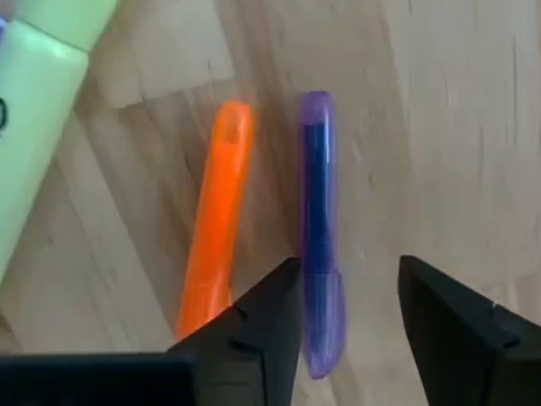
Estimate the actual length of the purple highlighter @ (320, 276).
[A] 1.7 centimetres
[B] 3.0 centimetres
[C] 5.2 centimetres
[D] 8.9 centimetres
[D]
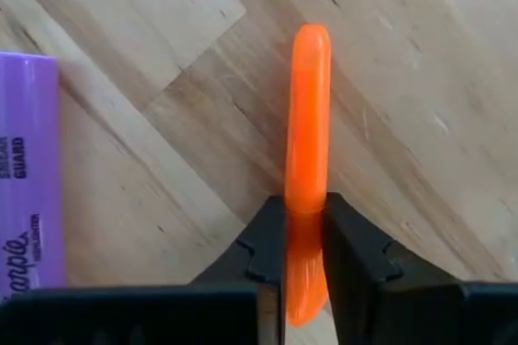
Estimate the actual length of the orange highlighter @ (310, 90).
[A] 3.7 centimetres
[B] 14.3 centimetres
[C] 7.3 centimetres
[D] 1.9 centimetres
[C]
